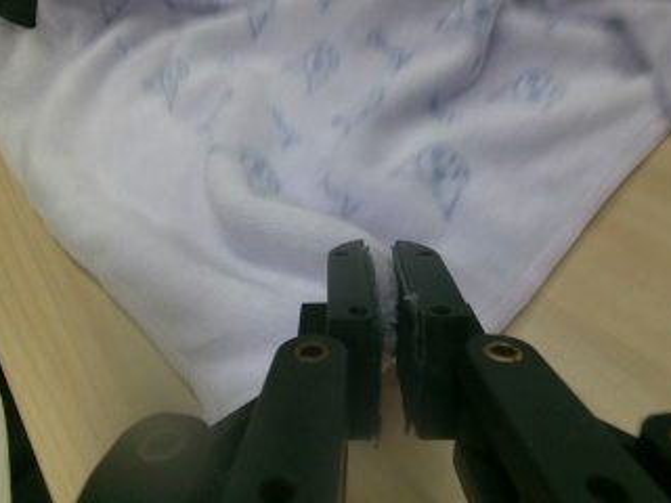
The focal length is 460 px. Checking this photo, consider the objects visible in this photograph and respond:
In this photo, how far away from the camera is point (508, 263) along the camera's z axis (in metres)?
0.138

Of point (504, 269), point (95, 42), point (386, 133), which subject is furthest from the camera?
point (95, 42)

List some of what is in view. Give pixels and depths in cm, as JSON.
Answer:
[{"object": "towel", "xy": [242, 200], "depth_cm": 16.2}]

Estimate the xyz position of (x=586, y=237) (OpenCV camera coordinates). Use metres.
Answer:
(0.078, -0.004, 0.141)

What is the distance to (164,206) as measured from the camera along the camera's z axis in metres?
0.183

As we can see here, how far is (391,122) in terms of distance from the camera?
0.177m

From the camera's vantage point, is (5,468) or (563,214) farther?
(5,468)

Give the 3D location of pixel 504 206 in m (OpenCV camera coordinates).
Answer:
(0.057, -0.015, 0.153)

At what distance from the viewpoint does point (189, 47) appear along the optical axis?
0.226 meters

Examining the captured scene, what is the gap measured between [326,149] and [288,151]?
0.016 metres

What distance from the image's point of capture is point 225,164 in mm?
179

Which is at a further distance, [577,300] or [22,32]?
[22,32]

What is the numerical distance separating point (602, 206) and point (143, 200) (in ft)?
0.564

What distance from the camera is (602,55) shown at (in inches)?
6.98

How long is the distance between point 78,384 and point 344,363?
128 millimetres

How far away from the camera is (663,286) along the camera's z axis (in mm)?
133

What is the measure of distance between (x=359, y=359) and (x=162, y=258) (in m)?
0.109

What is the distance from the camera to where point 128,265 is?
0.541ft
